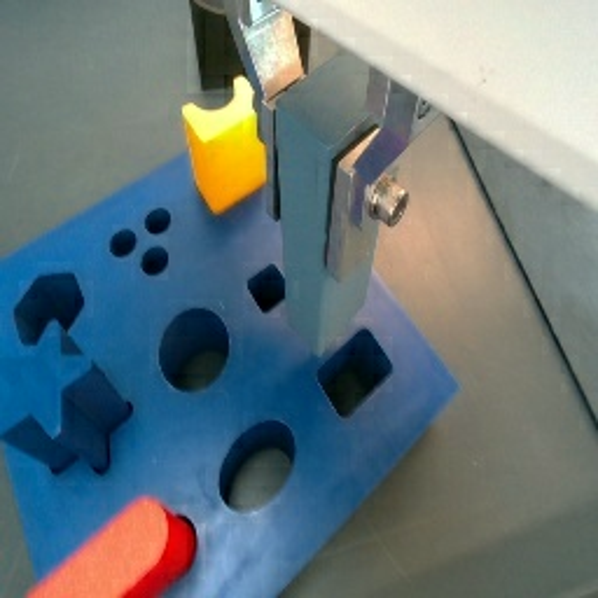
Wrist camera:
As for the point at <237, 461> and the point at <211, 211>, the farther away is the point at <211, 211>.
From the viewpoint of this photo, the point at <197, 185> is 11 inches away.
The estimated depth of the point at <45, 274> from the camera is 10 inches.
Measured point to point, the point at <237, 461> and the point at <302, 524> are 2 inches apart.
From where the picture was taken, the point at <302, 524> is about 7 inches away.
